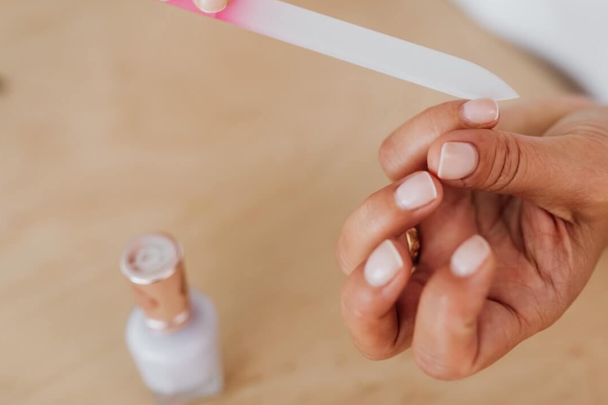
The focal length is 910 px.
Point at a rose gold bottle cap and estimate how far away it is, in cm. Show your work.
Position in the image: (158, 280)
Edge pixels: (145, 234), (173, 329)
Size in the image = √((173 - 145)² + (329 - 234)²) = 99 px
True size ≈ 3.1 cm
Distance = focal length × true size / size in the image = 910 × 3.1 / 99 = 28.5 cm
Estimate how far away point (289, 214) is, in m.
0.368
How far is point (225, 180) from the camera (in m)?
0.380
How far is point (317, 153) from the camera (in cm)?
39.0
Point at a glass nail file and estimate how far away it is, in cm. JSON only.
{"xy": [354, 45], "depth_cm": 27.0}
